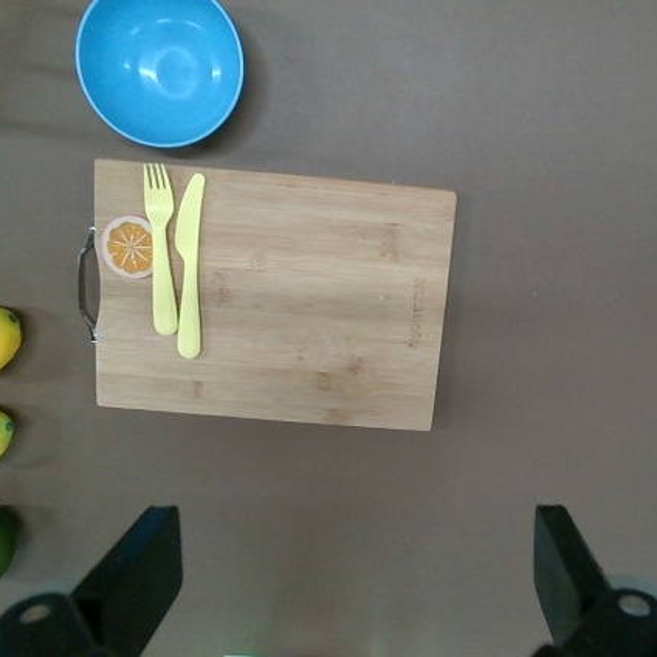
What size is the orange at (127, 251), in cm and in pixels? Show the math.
True size ≈ 5.6 cm
Opposite edges: (127, 216), (127, 276)
Size in pixels = 276 - 216 = 60 px
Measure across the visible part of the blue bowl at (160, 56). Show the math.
True size ≈ 13.4 cm
Opposite edges: (76, 59), (242, 59)
Size in pixels = 242 - 76 = 166 px
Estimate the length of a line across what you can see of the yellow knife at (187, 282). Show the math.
True size ≈ 16.5 cm
Opposite edges: (186, 357), (190, 182)
Size in pixels = √((190 - 186)² + (357 - 182)²) = 175 px
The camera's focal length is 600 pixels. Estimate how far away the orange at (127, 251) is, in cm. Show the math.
Distance = focal length × true size / size in pixels = 600 × 5.6 / 60 = 56.0 cm
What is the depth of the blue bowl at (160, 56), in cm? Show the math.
Distance = focal length × true size / size in pixels = 600 × 13.4 / 166 = 48.4 cm
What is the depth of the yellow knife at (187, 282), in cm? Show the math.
Distance = focal length × true size / size in pixels = 600 × 16.5 / 175 = 56.6 cm
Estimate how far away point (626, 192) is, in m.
0.57
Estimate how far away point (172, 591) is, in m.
0.14
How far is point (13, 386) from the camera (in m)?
0.59
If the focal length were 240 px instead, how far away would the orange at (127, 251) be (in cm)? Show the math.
Distance = focal length × true size / size in pixels = 240 × 5.6 / 60 = 22.4 cm
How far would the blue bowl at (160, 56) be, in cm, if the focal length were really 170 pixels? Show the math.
Distance = focal length × true size / size in pixels = 170 × 13.4 / 166 = 13.7 cm
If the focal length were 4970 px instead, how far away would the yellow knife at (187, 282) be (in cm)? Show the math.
Distance = focal length × true size / size in pixels = 4970 × 16.5 / 175 = 468.6 cm
